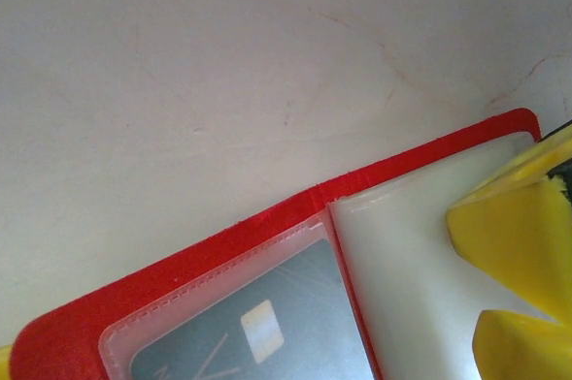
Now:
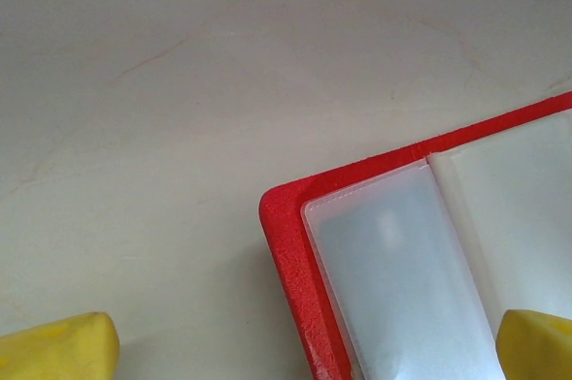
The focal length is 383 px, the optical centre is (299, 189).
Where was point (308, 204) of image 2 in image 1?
[117, 322]
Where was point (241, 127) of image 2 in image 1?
[53, 178]
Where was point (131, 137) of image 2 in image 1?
out of view
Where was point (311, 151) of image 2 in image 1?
[164, 206]
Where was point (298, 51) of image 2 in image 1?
[144, 62]
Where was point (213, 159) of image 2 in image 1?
[6, 228]
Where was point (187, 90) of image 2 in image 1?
out of view
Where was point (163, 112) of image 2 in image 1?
out of view
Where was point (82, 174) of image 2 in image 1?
out of view
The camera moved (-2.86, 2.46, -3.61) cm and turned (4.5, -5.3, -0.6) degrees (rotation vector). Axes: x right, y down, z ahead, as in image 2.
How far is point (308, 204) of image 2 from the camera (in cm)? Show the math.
In image 1: (117, 322)
Lens distortion: small
With the camera's turn undone = (117, 322) rotated by (-4.5, 5.3, 0.6) degrees = (153, 349)
Shift in x = 153 - 308 = -155 px
Pixels from centre = 153 - 299 = -146 px
Depth = (focal length * move right - pixels from centre * move ahead) / shift = (383 * (-2.86) - (-146) * (-3.61)) / (-155) = (-1095.38 - 527.06) / (-155) = -1622.44 / (-155) = 10.5 cm
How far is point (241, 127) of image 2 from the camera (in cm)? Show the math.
In image 1: (53, 178)
Lens distortion: small
With the camera's turn undone = (53, 178) rotated by (-4.5, 5.3, 0.6) degrees = (100, 206)
Shift in x = 100 - 241 = -141 px
Pixels from centre = 100 - 299 = -199 px
Depth = (focal length * move right - pixels from centre * move ahead) / shift = (383 * (-2.86) - (-199) * (-3.61)) / (-141) = (-1095.38 - 718.39) / (-141) = -1813.77 / (-141) = 12.9 cm
